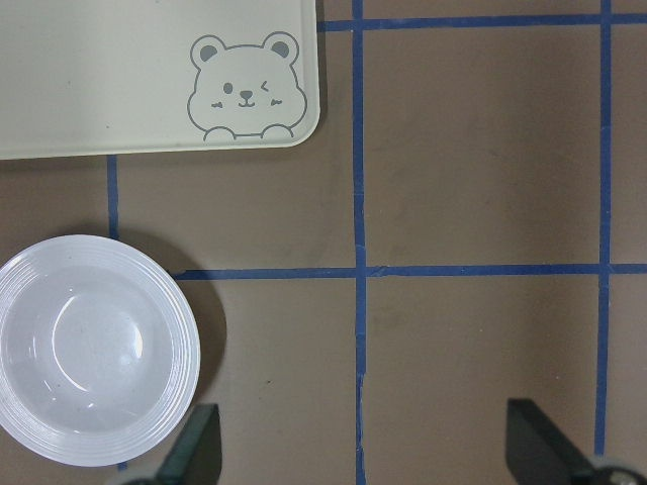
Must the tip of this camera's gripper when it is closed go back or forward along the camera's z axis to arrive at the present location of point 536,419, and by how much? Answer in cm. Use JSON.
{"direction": "back", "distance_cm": 3.0}

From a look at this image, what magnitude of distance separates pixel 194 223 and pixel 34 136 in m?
0.179

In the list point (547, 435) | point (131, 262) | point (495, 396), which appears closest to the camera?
point (547, 435)

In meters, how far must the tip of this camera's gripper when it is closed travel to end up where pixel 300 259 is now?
0.311

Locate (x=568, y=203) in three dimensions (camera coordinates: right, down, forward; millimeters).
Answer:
(235, -38, 455)

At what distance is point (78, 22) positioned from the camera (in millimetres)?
453

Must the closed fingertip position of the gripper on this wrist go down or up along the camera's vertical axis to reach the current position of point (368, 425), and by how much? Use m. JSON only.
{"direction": "down", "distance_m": 0.128}

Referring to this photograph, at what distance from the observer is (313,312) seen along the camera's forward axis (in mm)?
470

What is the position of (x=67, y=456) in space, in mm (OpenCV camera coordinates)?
(-254, 211, 460)

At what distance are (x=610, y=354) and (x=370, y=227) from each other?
0.882 feet

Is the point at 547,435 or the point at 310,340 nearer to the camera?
the point at 547,435

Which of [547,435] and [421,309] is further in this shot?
[421,309]

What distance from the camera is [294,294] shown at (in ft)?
1.539

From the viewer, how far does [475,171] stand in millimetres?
455

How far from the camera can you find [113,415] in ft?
1.533

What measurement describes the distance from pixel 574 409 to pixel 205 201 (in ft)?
1.387

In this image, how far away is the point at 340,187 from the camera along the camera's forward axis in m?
0.460

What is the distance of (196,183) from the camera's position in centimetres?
46.3

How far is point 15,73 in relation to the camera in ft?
1.502

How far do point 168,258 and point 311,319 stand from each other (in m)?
0.156

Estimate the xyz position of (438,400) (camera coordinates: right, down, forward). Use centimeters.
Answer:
(11.3, 15.9, 47.3)

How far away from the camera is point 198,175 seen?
46.3cm

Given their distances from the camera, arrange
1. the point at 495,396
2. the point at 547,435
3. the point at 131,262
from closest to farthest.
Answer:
the point at 547,435
the point at 131,262
the point at 495,396

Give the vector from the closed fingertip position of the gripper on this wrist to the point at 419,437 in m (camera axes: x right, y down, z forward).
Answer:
(0.083, 0.140, 0.316)

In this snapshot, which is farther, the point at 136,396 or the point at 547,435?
the point at 136,396

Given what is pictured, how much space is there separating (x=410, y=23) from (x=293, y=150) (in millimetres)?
163

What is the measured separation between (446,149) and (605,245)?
181 millimetres
